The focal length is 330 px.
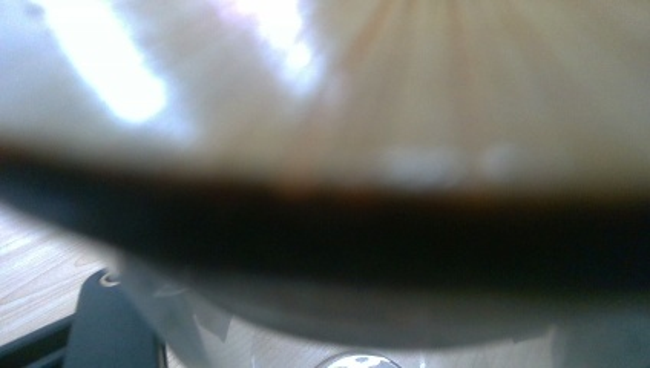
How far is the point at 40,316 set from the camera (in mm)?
177

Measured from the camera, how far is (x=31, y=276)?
0.197m

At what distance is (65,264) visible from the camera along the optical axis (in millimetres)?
203

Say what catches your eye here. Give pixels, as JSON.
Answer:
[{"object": "jar", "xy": [399, 92]}]

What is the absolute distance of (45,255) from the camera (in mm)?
209

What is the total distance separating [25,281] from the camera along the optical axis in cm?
19.5

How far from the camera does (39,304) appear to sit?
0.183 meters
